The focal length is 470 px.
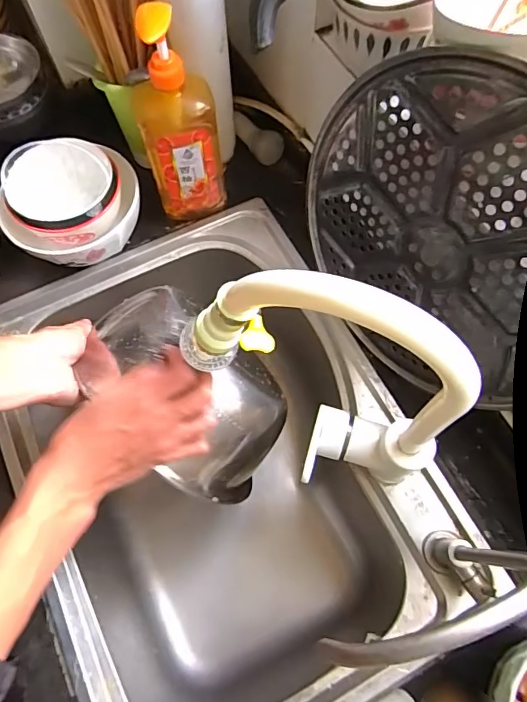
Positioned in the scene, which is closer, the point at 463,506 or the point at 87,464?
the point at 87,464

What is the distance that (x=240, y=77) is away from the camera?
0.729 metres

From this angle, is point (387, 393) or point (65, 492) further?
point (387, 393)

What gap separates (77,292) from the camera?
24.73 inches

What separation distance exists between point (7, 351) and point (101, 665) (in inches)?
12.83

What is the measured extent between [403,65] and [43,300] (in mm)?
502

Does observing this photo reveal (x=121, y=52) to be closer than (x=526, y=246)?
No

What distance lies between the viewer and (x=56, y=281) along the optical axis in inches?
24.76

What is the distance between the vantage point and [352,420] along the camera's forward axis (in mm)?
482

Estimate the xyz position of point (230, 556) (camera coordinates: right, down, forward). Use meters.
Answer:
(-0.047, 0.297, 0.678)

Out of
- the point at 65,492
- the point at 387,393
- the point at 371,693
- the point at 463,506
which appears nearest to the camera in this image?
the point at 65,492

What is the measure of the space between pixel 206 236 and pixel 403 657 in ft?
1.762

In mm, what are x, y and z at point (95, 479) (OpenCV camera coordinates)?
(-133, 102, 371)

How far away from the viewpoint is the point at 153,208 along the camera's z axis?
69.2 centimetres

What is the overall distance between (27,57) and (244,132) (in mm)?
327

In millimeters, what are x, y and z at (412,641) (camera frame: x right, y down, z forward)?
(76, 149, 241)

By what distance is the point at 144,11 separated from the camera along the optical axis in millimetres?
444

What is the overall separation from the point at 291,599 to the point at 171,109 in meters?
0.626

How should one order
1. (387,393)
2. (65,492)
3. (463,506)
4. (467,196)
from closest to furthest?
(65,492)
(467,196)
(463,506)
(387,393)

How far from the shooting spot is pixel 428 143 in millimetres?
393

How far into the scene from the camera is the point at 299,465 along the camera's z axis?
2.410 ft

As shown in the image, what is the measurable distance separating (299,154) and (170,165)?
20.1 centimetres

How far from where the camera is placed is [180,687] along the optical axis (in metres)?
0.567
